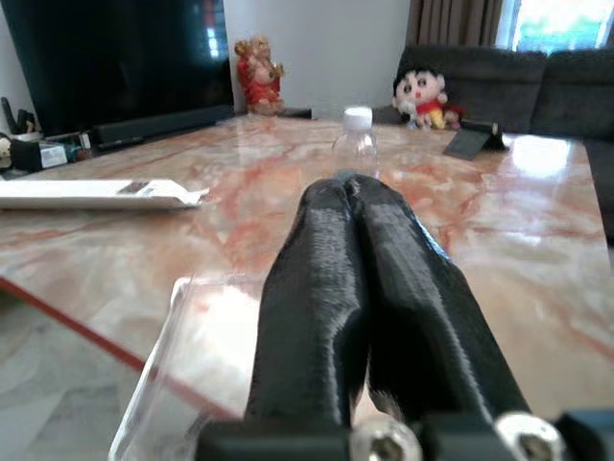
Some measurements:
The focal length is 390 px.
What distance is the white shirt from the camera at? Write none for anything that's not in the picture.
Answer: none
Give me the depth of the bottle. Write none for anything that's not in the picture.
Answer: About 392 mm from the camera.
